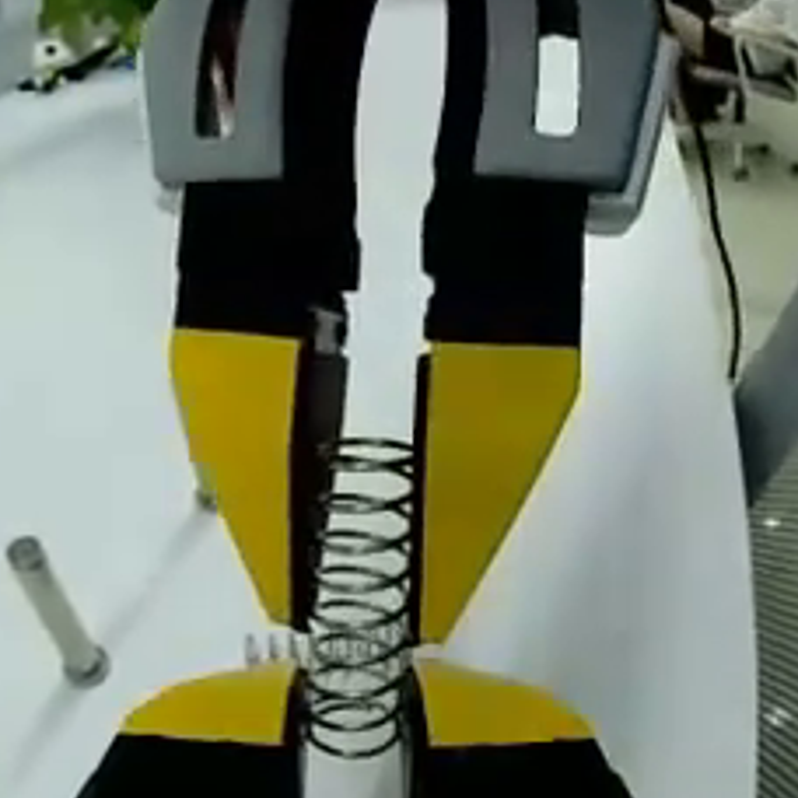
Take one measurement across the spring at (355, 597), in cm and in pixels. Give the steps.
Physical size ≈ 1.4 cm
Edge pixels: (318, 597), (409, 599)
Apparent size = √((409 - 318)² + (599 - 597)²) = 91 px
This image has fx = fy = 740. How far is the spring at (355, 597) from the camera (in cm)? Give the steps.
Distance from the camera = focal length · physical size / apparent size = 740 · 1.4 / 91 = 11.4 cm
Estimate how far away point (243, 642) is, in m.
0.223
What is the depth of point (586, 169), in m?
0.098
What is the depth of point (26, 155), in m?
0.820
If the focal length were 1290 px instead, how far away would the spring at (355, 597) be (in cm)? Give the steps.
Distance from the camera = focal length · physical size / apparent size = 1290 · 1.4 / 91 = 19.8 cm
